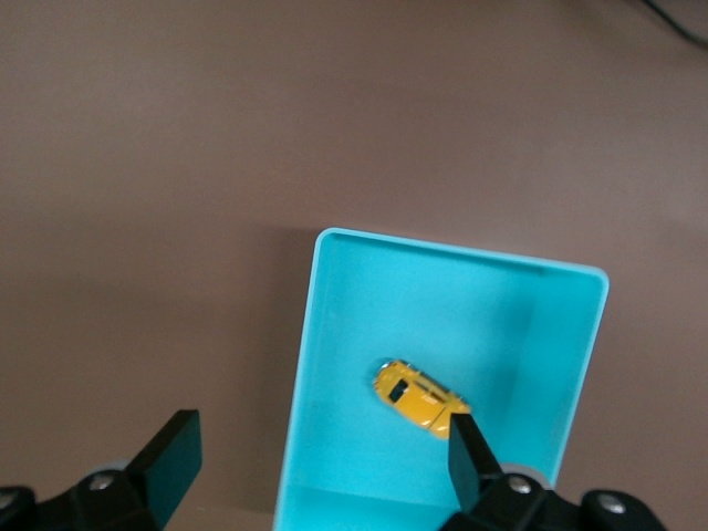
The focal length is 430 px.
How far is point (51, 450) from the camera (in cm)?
47.9
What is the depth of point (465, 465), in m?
0.126
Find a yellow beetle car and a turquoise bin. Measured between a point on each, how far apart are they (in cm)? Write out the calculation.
Yellow beetle car: pixel (426, 403), depth: about 42.7 cm
Turquoise bin: pixel (498, 325), depth: about 45.1 cm
Difference across the image: about 10.9 cm
Depth difference = 45.1 - 42.7 = 2.4 cm
Distance = sqrt(difference across the image^2 + depth difference^2) = sqrt(10.9^2 + 2.4^2) = 11.2 cm
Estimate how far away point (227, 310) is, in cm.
44.9
